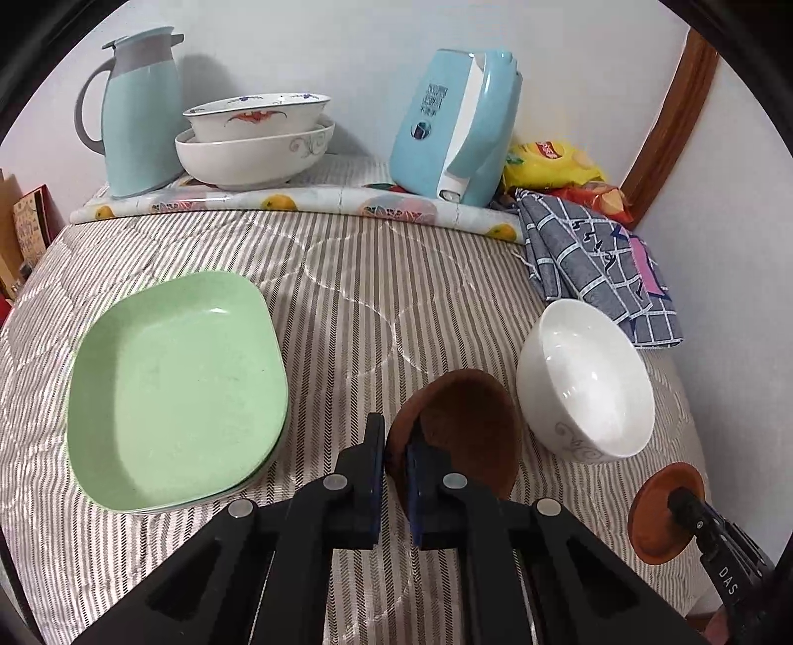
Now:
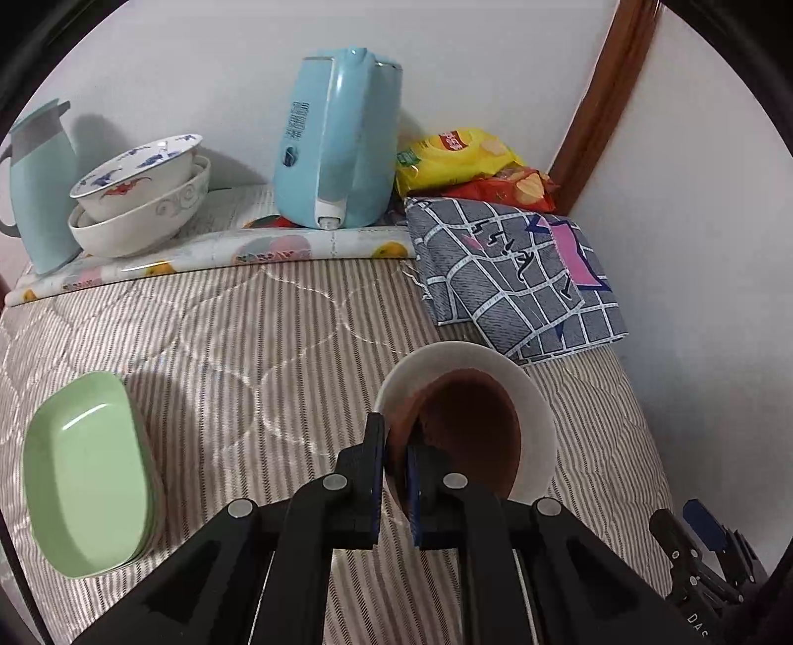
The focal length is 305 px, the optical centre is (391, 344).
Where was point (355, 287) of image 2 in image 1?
[474, 256]
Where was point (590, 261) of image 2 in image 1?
[655, 273]
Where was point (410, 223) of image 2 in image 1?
[523, 210]
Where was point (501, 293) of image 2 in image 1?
[603, 277]
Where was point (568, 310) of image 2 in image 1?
[640, 309]
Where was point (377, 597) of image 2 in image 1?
hidden
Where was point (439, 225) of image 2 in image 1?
[551, 214]
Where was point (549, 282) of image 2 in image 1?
[626, 282]
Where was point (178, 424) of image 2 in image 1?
[304, 344]
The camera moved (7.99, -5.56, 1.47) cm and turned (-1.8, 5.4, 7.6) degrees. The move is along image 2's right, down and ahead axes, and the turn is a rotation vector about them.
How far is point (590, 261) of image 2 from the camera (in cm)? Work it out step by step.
Match in image 1: (655, 273)
Lens distortion: too large to triangulate
Estimated depth ≈ 33.2 cm
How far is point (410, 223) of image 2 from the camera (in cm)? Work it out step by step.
Match in image 1: (523, 210)
Lens distortion: too large to triangulate
Estimated depth ≈ 29.1 cm
